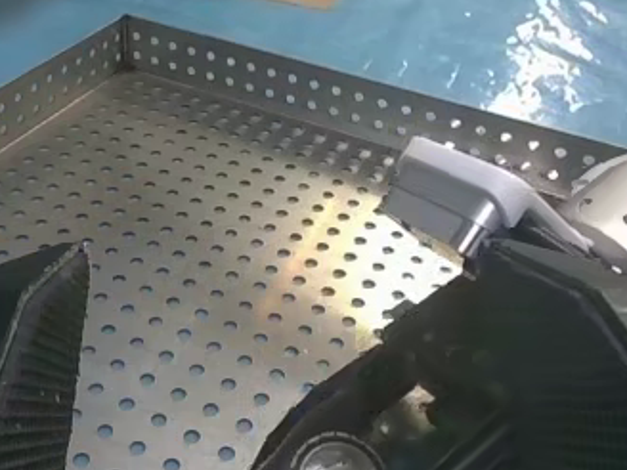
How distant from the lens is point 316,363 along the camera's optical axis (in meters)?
0.32

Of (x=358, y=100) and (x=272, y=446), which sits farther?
(x=358, y=100)

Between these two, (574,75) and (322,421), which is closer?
(322,421)

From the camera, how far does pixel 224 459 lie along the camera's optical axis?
0.905ft

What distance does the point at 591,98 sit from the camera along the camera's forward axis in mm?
530

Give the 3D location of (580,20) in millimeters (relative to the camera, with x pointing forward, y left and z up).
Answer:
(637, -216, 177)

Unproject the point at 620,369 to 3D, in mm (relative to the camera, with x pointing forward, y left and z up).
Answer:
(76, -29, -13)

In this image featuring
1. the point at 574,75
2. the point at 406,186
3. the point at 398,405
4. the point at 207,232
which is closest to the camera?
the point at 406,186

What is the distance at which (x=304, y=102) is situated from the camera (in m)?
0.46

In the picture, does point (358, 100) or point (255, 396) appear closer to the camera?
point (255, 396)

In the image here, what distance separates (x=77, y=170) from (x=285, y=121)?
135 mm

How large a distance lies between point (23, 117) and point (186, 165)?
10.0 cm

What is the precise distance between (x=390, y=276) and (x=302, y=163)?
0.10 metres

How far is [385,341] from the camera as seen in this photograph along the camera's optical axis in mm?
264

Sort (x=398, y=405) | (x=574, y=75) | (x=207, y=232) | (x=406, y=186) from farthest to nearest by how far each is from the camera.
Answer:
(x=574, y=75) > (x=207, y=232) > (x=398, y=405) > (x=406, y=186)

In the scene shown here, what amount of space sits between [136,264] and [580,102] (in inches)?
13.00

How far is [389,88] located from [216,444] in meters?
0.24

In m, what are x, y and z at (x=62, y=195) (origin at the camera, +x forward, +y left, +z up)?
(0.380, 0.132, 0.020)

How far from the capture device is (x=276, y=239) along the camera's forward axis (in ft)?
1.23

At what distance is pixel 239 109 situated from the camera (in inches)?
18.48

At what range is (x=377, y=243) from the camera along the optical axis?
38.4 cm

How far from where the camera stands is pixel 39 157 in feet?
1.32

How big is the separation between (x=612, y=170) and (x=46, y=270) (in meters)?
0.26
